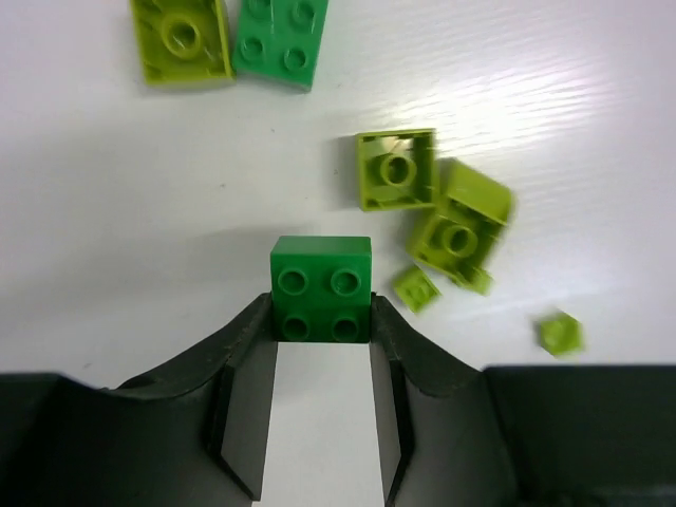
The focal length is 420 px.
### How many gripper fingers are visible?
There are two gripper fingers visible.

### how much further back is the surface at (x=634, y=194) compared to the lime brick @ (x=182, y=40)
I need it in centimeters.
5.0 centimeters

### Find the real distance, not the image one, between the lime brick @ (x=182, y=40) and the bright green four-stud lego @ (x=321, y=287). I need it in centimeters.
10.9 centimeters

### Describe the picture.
A black gripper holds a green toy brick above a pale surface with more green and lime toy pieces scattered on it.

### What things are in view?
Green and lime toy bricks, small lime pieces, black gripper, pale surface

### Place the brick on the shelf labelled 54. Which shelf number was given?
Shelf 54

